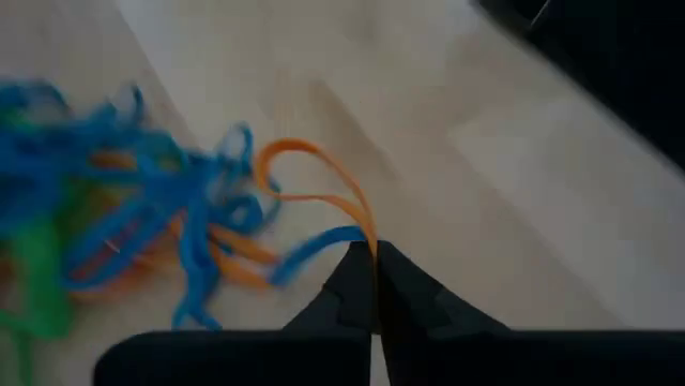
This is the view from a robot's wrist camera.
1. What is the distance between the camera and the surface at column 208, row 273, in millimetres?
151
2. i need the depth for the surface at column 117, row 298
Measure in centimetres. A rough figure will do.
15
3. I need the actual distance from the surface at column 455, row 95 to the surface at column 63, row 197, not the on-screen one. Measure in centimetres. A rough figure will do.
22
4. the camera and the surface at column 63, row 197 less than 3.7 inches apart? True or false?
false
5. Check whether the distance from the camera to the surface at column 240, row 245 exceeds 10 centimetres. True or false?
true
